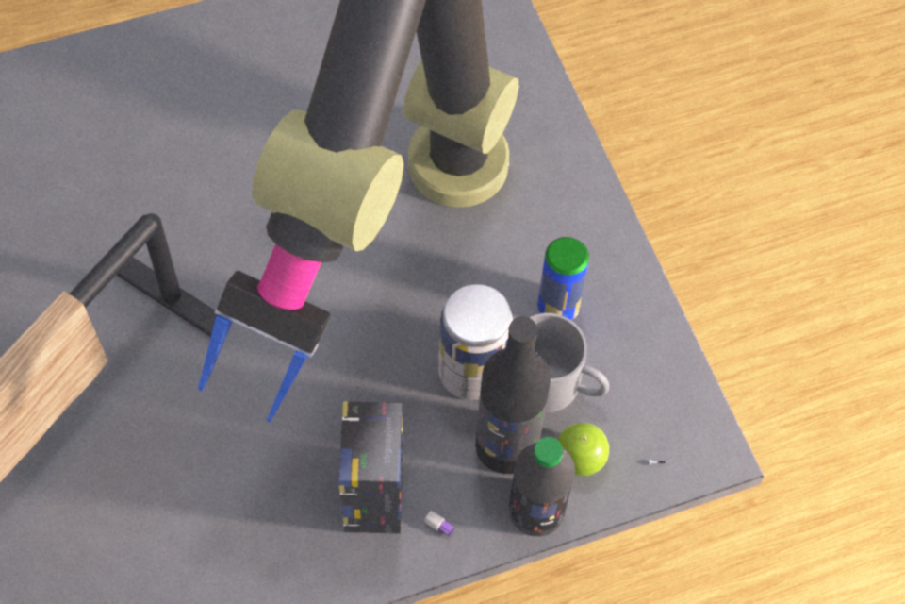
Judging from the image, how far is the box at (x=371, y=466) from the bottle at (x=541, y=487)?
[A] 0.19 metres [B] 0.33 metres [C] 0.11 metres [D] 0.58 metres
[A]
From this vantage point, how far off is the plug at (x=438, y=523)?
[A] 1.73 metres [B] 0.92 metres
[A]
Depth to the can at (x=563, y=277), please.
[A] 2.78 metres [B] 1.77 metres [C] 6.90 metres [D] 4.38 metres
[B]
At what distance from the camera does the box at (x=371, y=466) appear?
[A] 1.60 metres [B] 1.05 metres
[A]
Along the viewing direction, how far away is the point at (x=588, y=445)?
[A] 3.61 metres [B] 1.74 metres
[B]
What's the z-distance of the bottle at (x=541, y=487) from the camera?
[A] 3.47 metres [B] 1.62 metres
[B]
